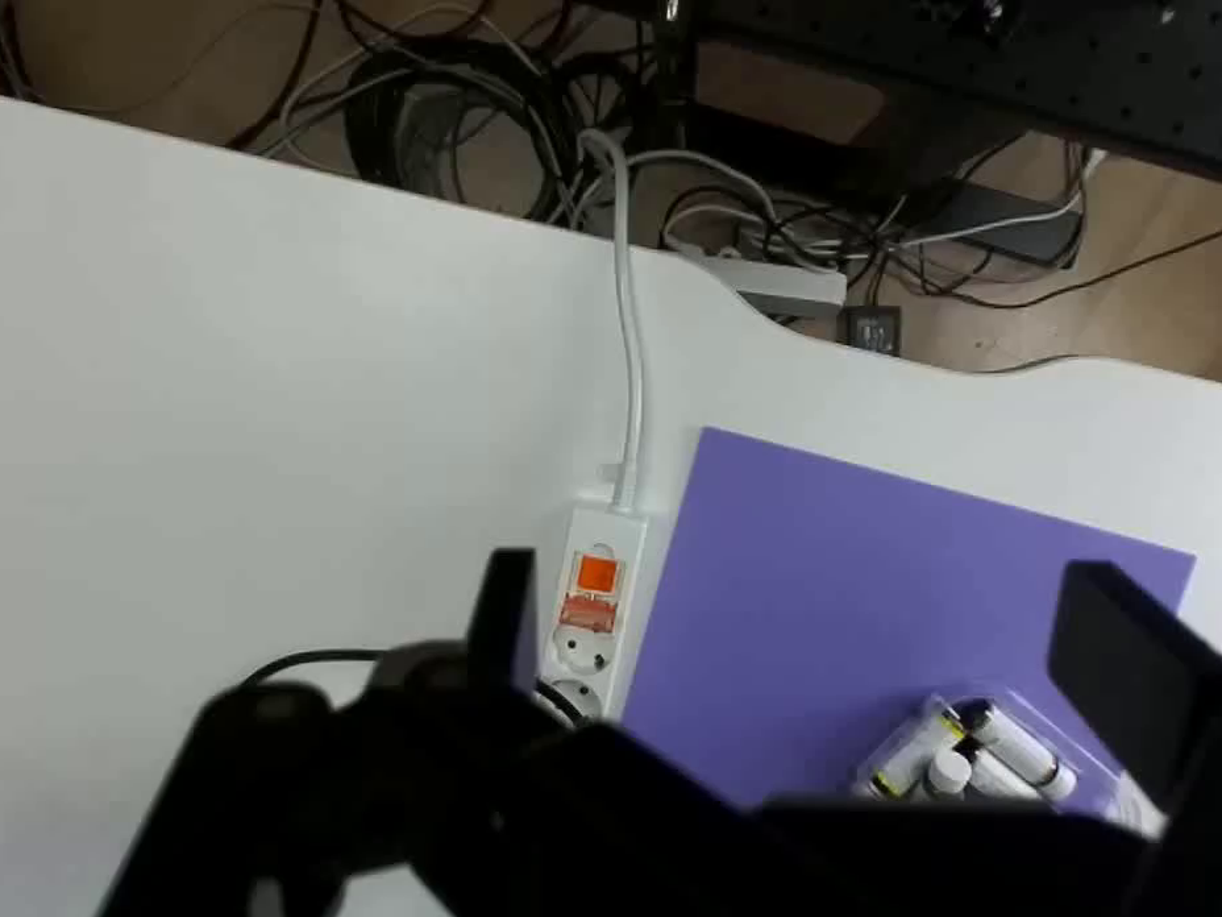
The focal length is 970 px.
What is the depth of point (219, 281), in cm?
60.4
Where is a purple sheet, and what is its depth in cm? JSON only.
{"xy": [857, 590], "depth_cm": 62.3}
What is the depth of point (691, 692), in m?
0.637
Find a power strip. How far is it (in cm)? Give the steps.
Pixel: (582, 654)
Edge pixels: (573, 702), (617, 512)
Size in the image = √((617 − 573)² + (702 − 512)²) = 195 px
Physical size ≈ 12.8 cm
Distance = focal length × physical size / size in the image = 970 × 12.8 / 195 = 63.7 cm
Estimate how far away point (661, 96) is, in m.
1.288
